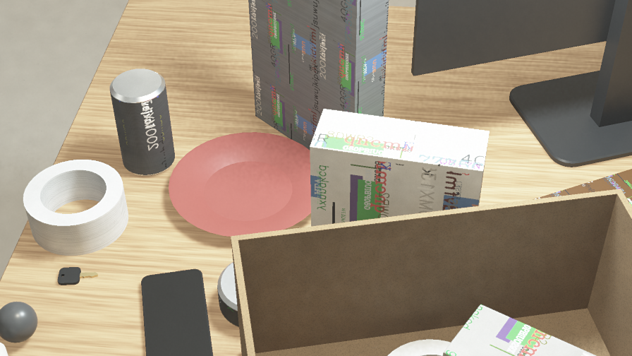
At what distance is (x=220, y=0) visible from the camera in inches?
61.01

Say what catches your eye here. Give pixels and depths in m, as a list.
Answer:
- plate (243, 184): 1.221 m
- can (142, 121): 1.180 m
- ball (17, 321): 1.018 m

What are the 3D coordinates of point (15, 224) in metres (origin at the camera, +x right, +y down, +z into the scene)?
(-0.737, 0.115, 2.437)

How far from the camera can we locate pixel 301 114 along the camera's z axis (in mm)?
1244

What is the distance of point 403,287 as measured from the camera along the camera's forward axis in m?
0.997

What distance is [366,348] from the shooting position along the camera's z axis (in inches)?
40.59

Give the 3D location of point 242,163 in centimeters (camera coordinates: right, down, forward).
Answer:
(-9.2, -1.8, 125.1)

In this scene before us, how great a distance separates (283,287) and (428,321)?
0.560 ft

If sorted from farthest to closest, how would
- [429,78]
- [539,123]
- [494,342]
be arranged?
1. [429,78]
2. [539,123]
3. [494,342]

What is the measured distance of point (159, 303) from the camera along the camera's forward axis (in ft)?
3.520

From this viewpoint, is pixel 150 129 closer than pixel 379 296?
No

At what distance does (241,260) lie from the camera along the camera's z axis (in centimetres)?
93.5

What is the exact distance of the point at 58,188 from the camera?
3.880ft

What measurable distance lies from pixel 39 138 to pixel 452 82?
1609 millimetres

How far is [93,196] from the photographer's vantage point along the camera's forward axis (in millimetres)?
1204

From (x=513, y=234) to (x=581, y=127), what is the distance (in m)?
0.372

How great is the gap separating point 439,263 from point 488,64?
51.1 centimetres

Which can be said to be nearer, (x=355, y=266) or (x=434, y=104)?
(x=355, y=266)
